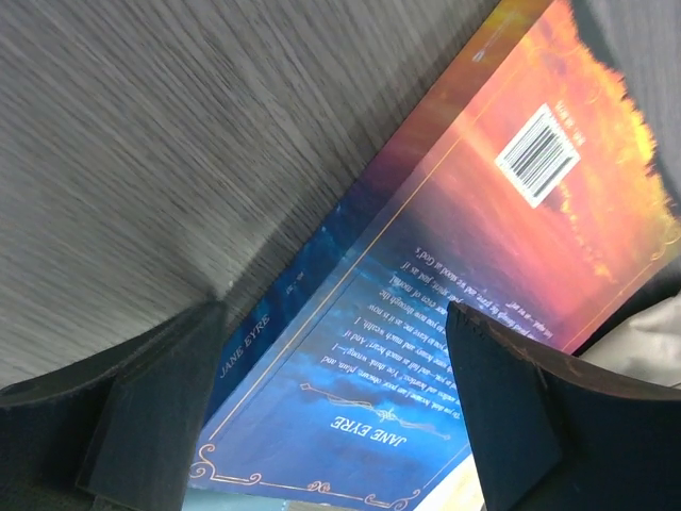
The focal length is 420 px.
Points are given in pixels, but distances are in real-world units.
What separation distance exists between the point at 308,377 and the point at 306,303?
0.03 m

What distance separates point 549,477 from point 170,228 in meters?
0.12

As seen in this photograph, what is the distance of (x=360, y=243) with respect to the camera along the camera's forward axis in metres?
0.13

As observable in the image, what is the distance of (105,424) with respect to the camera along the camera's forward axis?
0.08 meters

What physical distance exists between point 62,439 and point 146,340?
1.53 inches

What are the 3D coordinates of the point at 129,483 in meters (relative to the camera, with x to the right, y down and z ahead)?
(-0.043, 0.046, 0.085)

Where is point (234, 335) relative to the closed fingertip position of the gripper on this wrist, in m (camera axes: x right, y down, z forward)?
(-0.037, 0.011, 0.007)

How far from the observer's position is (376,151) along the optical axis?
14.5 centimetres

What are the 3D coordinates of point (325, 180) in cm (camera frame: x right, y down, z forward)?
(-0.6, -2.6, 14.3)

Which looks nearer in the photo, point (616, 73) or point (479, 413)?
point (479, 413)

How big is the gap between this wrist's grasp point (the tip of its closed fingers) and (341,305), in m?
0.01

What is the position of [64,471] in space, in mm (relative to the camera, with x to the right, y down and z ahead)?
(-44, 34, 65)

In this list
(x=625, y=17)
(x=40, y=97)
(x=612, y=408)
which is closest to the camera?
(x=612, y=408)

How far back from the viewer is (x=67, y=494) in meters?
0.07

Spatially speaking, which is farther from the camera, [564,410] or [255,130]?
[255,130]

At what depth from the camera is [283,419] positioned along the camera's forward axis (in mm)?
155

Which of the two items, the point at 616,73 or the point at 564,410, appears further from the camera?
the point at 616,73

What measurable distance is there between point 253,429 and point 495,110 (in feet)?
0.45

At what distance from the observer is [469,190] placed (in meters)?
0.14

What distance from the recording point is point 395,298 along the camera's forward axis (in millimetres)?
148

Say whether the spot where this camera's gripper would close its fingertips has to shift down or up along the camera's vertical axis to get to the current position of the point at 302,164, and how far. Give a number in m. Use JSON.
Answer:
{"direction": "up", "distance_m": 0.049}

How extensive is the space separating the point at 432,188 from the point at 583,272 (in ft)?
0.31

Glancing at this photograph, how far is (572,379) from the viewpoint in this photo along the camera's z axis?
0.08 metres

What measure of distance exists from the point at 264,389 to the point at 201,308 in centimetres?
3.6

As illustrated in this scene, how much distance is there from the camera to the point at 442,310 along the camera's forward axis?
6.28 inches

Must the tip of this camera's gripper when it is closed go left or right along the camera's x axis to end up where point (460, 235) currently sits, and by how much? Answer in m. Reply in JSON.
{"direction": "right", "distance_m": 0.045}

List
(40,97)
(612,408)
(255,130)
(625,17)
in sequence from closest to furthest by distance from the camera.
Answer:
1. (612,408)
2. (40,97)
3. (255,130)
4. (625,17)
